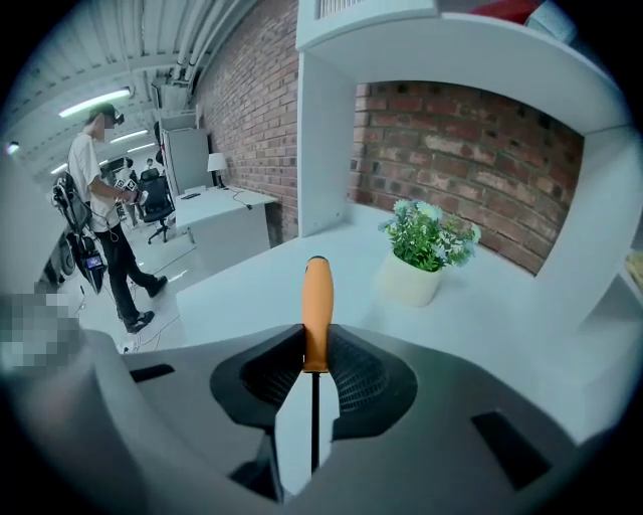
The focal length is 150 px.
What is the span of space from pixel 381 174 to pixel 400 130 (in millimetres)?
171

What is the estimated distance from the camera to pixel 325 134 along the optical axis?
35.8 cm

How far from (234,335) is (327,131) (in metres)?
0.52

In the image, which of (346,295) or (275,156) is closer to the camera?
(346,295)

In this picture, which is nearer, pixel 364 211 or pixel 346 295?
pixel 346 295

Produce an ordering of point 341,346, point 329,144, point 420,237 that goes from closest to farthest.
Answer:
point 341,346, point 420,237, point 329,144

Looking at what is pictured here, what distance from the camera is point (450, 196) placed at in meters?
0.38

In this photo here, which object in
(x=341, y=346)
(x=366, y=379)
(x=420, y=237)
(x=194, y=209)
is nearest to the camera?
(x=366, y=379)

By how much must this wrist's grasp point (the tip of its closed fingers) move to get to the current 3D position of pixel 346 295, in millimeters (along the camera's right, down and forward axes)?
(62, 31, 179)

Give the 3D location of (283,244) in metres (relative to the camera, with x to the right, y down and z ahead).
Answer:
(-0.098, -0.021, 0.431)

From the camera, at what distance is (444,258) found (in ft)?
0.70

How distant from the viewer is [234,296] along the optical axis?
26.7cm

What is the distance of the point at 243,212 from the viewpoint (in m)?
0.83

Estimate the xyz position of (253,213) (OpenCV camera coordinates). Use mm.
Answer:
(-398, -238, 885)

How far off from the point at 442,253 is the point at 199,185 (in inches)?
97.66

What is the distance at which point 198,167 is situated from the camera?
153.9 cm

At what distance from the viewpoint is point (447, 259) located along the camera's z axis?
8.78 inches

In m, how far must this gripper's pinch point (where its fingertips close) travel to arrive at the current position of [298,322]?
0.14

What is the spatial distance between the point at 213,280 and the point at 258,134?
1079 mm

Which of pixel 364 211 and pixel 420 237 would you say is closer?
pixel 420 237

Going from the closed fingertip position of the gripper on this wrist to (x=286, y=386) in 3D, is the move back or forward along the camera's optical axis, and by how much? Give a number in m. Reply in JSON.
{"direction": "back", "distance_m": 0.024}

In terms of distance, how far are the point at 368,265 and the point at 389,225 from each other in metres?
0.12

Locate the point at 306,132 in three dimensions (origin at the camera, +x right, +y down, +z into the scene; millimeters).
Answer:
(-27, -295, 317)

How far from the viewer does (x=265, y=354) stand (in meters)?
0.07

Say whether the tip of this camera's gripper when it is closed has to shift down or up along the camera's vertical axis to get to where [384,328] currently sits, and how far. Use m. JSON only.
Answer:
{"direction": "down", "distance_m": 0.074}

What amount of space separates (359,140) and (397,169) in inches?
7.48

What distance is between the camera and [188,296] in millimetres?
251
